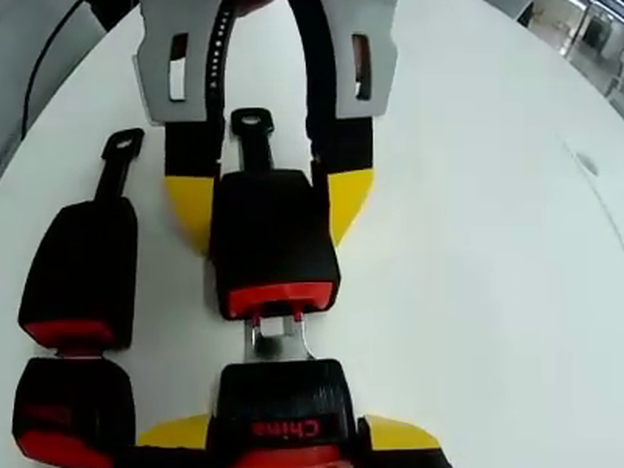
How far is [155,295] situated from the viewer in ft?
0.477

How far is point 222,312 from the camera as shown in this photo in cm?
13.3

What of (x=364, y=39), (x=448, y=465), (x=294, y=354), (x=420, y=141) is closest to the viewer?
(x=448, y=465)

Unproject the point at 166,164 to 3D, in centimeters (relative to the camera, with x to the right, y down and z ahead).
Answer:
(-5.6, -2.9, 12.0)

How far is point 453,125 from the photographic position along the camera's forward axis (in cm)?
26.2

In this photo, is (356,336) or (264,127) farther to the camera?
(264,127)

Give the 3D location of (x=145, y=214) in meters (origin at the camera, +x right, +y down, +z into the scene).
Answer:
(-0.092, -0.013, 0.170)

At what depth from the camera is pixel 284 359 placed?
13.2 centimetres

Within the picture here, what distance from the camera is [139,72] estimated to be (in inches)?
3.84

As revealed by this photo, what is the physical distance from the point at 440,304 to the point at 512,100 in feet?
1.003

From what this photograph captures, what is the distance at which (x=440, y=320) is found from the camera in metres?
0.165

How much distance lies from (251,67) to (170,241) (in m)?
0.196

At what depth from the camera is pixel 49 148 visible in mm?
195

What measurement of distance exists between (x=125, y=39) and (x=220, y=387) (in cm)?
41.5

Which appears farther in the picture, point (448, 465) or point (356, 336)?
point (356, 336)

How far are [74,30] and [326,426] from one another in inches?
17.24

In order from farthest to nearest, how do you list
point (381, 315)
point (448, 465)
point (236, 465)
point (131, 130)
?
point (131, 130), point (381, 315), point (236, 465), point (448, 465)

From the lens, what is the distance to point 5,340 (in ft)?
0.366

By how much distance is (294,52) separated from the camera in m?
0.300

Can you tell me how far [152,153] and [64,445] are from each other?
0.178 m

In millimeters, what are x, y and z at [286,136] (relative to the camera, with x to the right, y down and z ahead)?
(-16, -67, 219)

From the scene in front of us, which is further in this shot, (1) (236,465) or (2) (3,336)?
(2) (3,336)

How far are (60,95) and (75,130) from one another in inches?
3.27
